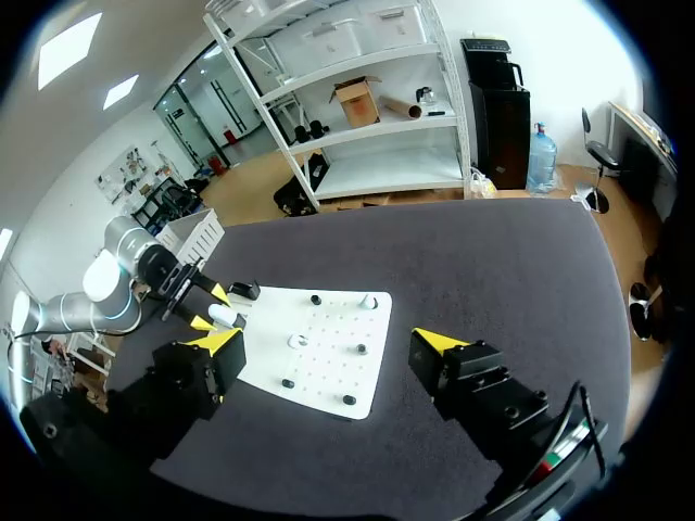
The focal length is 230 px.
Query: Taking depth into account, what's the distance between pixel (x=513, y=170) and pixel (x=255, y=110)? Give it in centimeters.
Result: around 370.6 centimeters
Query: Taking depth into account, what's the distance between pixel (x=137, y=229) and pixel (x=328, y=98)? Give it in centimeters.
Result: around 164.3 centimeters
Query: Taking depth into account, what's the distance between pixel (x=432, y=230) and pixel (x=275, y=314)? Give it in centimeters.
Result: around 27.2 centimeters
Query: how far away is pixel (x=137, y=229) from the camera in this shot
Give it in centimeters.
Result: around 29.2 centimeters
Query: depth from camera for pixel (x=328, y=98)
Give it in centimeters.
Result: around 144.8 centimeters
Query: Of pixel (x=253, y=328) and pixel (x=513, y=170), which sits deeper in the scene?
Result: pixel (x=513, y=170)
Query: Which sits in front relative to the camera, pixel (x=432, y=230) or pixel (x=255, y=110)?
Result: pixel (x=432, y=230)
